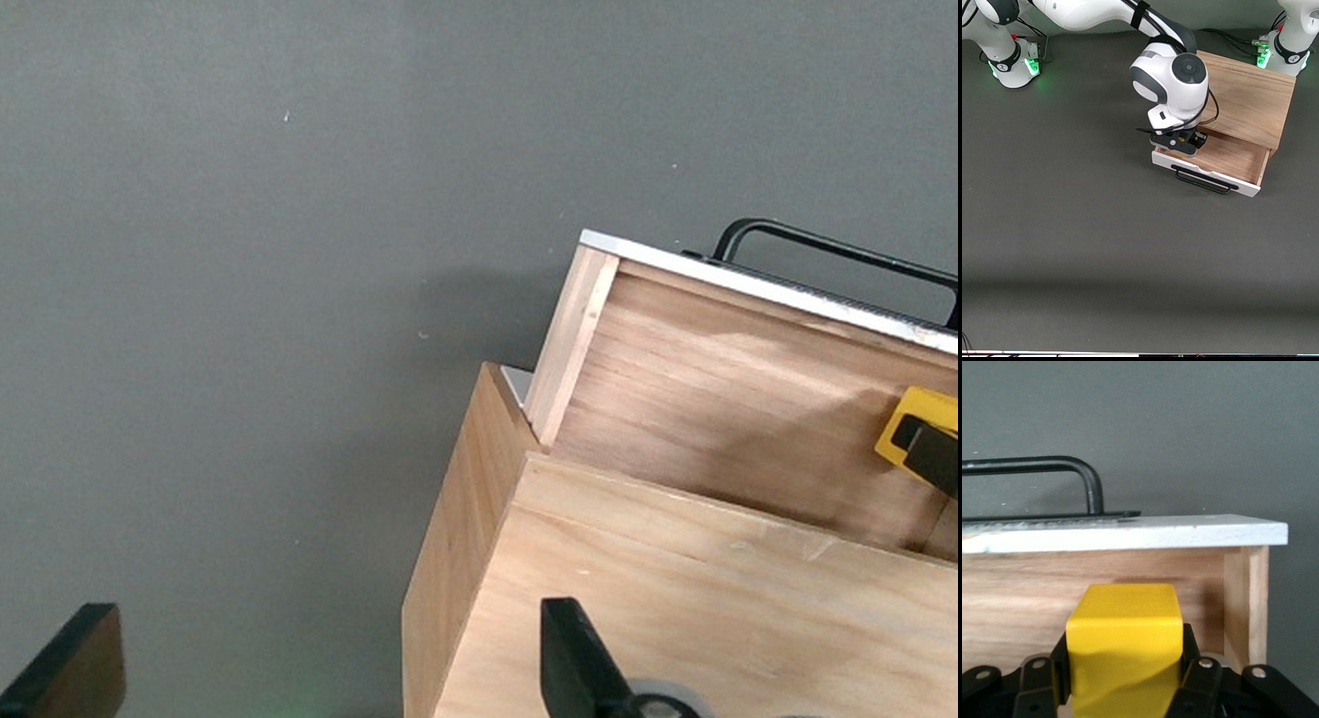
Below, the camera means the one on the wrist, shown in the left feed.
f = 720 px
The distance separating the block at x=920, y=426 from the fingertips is 442 millimetres.
